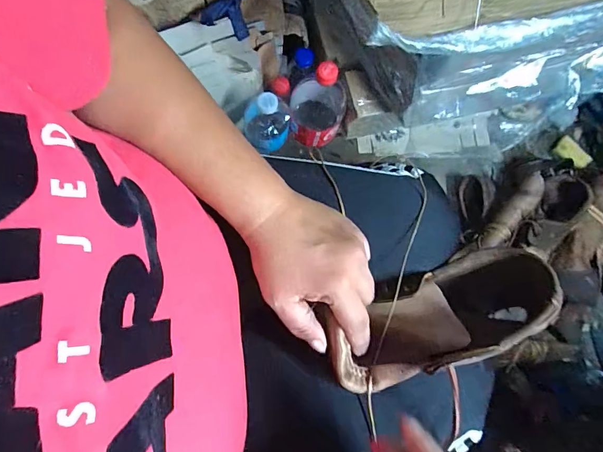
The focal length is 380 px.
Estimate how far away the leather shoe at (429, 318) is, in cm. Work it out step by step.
Edges: (329, 355), (559, 279)
Physical size parallel to the image plane ≈ 20.8 cm
Apparent size = √((559 - 329)² + (355 - 279)²) = 242 px
Distance = focal length × physical size / apparent size = 380 × 20.8 / 242 = 32.7 cm
